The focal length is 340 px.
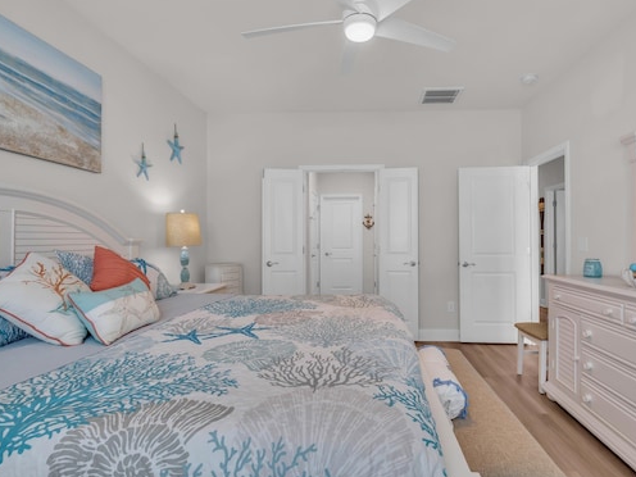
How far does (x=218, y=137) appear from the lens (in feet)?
13.9

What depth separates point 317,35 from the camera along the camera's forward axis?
101 inches

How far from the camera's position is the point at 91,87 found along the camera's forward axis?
258 cm

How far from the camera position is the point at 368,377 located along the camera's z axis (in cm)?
96

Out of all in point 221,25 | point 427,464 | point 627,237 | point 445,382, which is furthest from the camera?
point 221,25

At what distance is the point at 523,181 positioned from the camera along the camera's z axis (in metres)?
3.47

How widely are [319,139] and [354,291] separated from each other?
8.74 ft

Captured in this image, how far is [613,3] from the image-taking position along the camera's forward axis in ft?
6.55

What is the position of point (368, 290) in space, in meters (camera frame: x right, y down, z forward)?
(0.94, 0.93, 5.97)

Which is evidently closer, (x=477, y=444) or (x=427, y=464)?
(x=427, y=464)

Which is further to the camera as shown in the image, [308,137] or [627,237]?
[308,137]

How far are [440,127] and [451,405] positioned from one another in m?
3.38

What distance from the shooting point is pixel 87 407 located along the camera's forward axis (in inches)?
34.4

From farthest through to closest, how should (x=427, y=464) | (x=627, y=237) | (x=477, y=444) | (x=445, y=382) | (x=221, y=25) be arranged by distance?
(x=221, y=25) → (x=627, y=237) → (x=445, y=382) → (x=477, y=444) → (x=427, y=464)

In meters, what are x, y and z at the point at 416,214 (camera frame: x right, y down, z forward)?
(1.13, -0.27, 3.74)

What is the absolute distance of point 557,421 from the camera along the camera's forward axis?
6.57ft

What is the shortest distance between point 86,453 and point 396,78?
3325 millimetres

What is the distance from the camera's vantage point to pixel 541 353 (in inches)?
92.2

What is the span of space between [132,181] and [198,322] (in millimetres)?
1853

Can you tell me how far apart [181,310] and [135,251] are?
43.9 inches

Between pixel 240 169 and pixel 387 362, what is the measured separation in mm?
3541

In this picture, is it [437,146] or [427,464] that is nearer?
[427,464]

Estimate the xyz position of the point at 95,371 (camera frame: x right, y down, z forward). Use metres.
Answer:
(-0.67, 0.41, 1.11)
